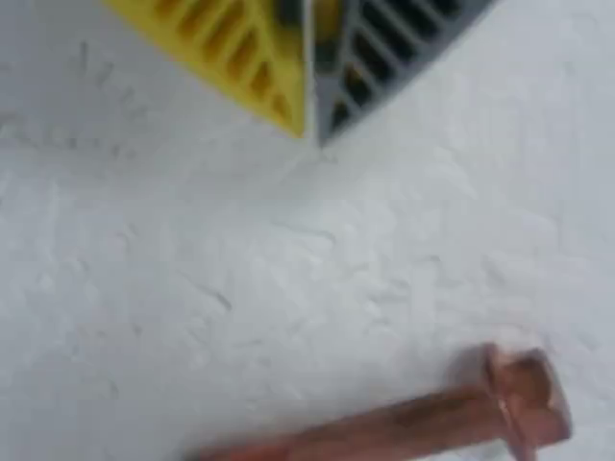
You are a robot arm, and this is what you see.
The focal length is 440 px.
How far is the surface at (206, 299) from the surface at (344, 266)? Reply in plain English.

The distance is about 0.049 m.

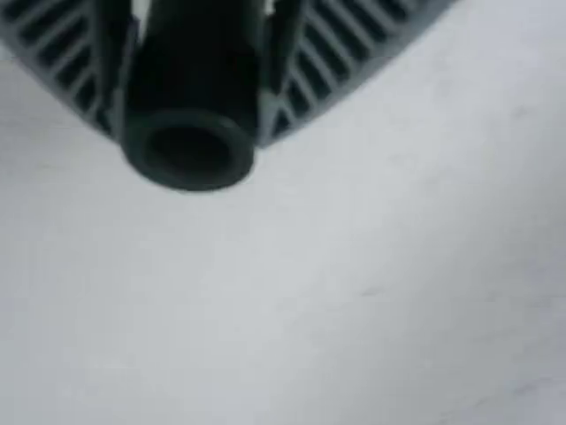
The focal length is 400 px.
How far is the surface at (119, 400) from the surface at (202, 145)? Reply in plain English.

The distance is about 0.179 m.

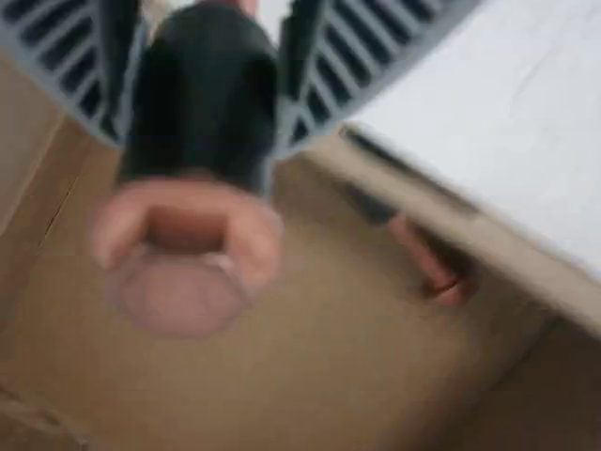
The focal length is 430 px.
How far is the black sleeve at (202, 84) from the surface at (216, 79)? Reply in plain English.

The distance is about 0.003 m.

